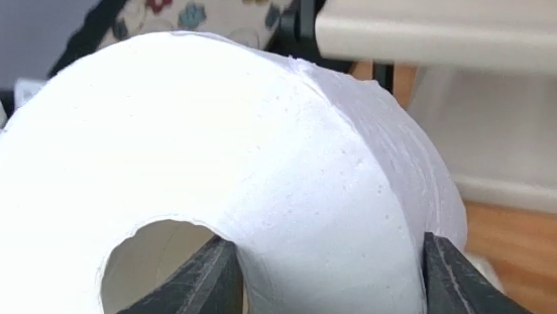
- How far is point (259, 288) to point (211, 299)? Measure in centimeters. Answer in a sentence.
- Measured point to point, point (259, 288) and point (211, 299) are 2.5 centimeters apart.
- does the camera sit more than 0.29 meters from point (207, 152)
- No
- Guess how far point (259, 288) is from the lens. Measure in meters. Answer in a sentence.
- The camera is separated from point (259, 288) by 0.135 meters.
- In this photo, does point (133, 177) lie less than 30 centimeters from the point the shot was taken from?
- Yes
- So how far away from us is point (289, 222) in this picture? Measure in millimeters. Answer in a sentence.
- The estimated depth of point (289, 222) from the camera is 132 millimeters.
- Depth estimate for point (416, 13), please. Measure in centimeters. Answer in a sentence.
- Point (416, 13) is at a depth of 38.2 centimeters.
